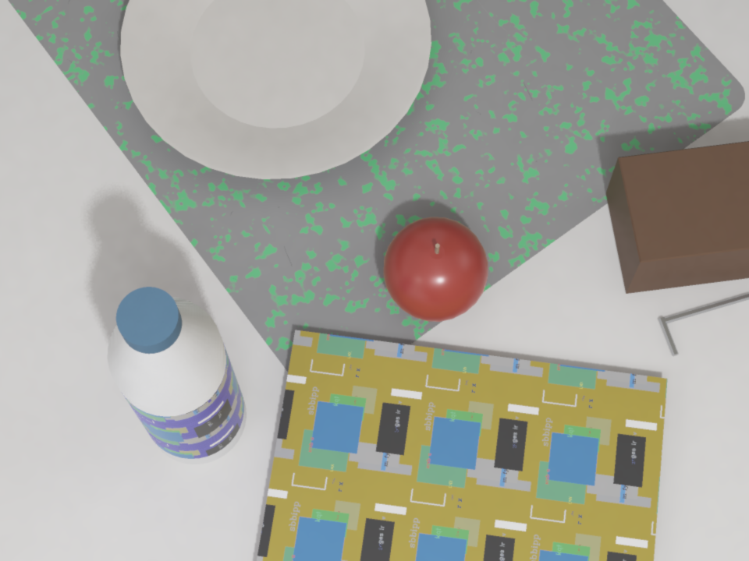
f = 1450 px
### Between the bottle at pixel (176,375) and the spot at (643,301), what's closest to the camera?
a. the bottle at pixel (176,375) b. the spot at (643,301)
a

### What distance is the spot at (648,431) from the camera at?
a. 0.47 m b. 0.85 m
b

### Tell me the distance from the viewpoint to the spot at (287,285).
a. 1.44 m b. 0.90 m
b

